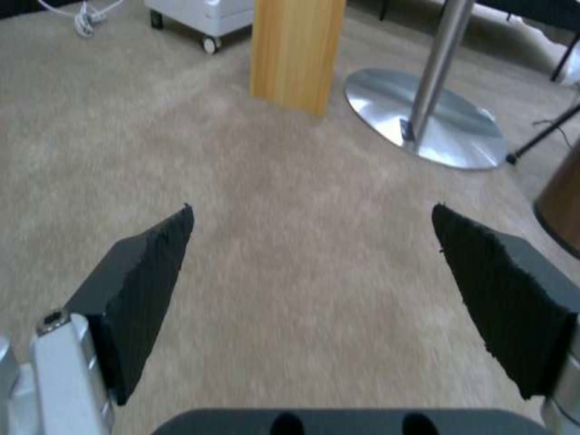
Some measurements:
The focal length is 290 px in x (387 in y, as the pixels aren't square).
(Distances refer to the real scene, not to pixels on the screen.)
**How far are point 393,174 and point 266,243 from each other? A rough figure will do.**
Approx. 38 cm

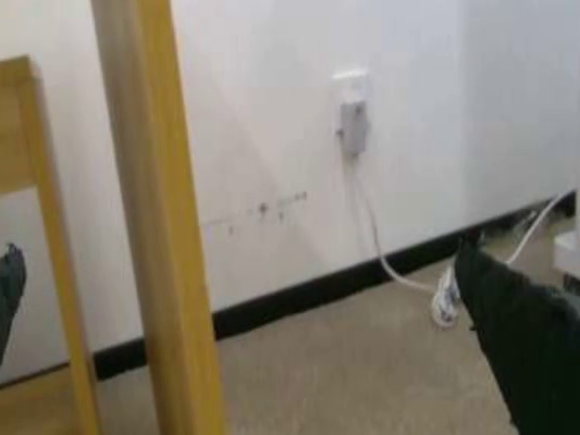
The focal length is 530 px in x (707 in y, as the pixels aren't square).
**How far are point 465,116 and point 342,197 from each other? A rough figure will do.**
Approx. 36 cm

